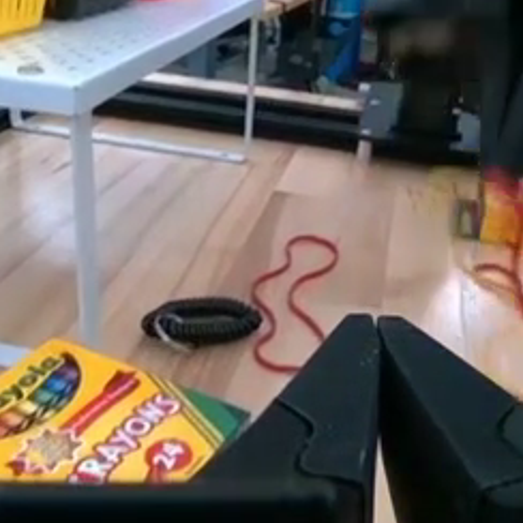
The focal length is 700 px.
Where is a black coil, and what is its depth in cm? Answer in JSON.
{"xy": [202, 320], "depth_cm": 35.3}
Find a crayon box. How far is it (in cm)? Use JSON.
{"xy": [78, 419], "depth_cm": 25.3}
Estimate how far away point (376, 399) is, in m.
0.08
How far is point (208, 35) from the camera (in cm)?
40.8
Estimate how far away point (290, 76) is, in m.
2.42
